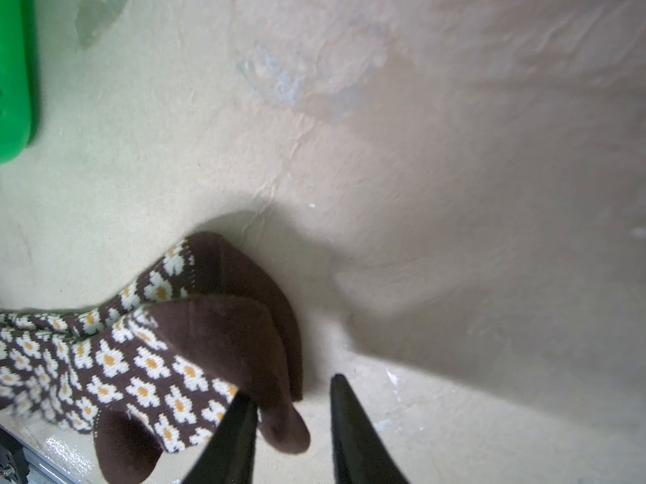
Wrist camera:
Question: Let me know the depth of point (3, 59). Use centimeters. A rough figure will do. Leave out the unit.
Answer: 9

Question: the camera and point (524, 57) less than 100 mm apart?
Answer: Yes.

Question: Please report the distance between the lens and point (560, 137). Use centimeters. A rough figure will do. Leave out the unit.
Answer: 7

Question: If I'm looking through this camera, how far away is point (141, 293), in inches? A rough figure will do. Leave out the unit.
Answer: 5

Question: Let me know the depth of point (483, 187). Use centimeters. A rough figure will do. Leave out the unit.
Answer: 8

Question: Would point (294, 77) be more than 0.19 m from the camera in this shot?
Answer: No.

